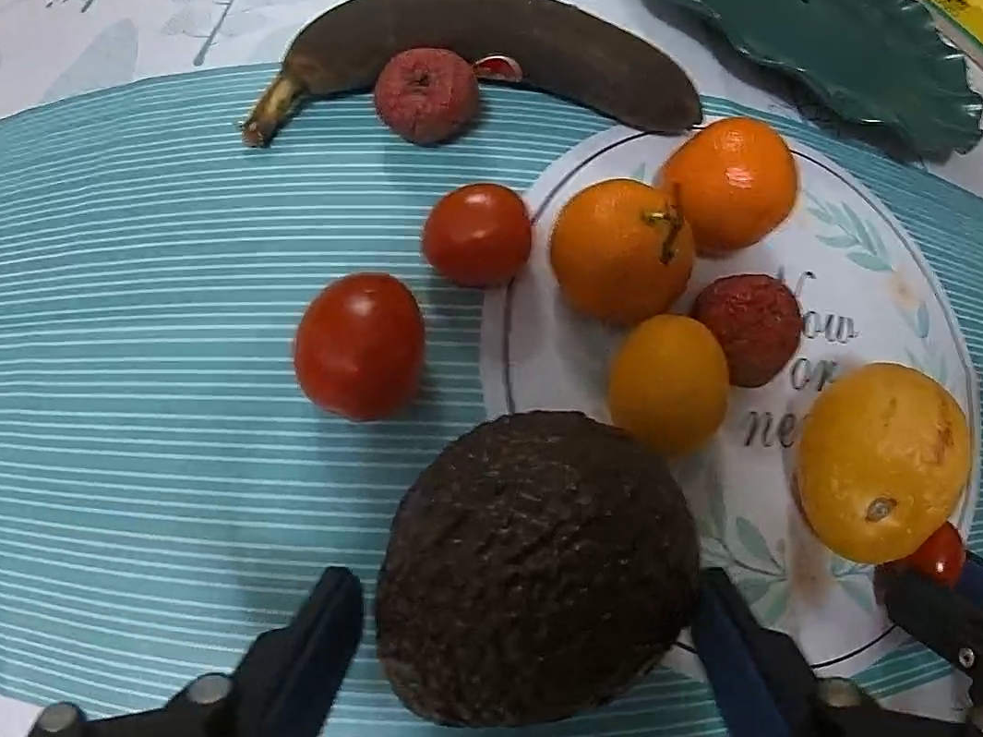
Question: Hit the printed white plate located at (881, 267) sideways toward the nearest side edge of the frame. Which way is that, right or left?
A) right
B) left
Answer: A)

Question: Does the dark avocado fail to be farther from the lens than the blackened banana?
A) no
B) yes
Answer: B)

Question: Would a camera move just long enough to touch the blackened banana be too short to touch the dark avocado?
A) yes
B) no
Answer: B)

